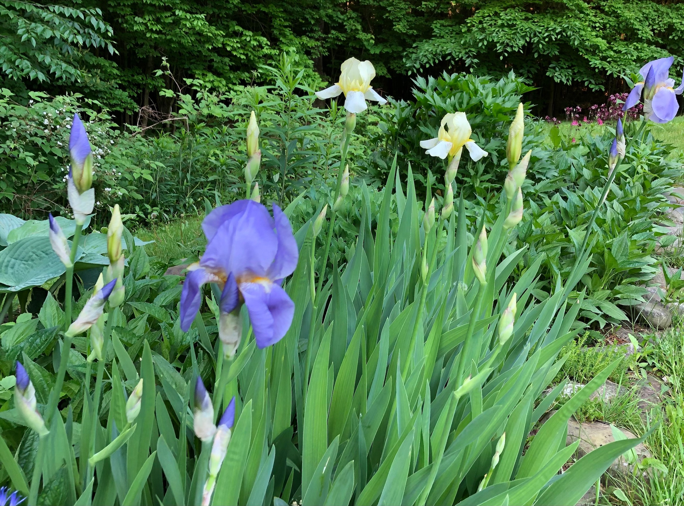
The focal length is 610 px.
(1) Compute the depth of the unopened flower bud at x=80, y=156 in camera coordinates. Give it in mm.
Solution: Estimated at 619 millimetres.
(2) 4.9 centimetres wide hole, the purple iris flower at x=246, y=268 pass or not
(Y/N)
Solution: N.
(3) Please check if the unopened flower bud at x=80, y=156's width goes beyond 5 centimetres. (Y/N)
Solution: N.
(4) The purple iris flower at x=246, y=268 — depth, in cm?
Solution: Estimated at 57 centimetres.
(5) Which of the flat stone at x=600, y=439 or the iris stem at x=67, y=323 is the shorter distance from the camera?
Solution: The iris stem is nearer.
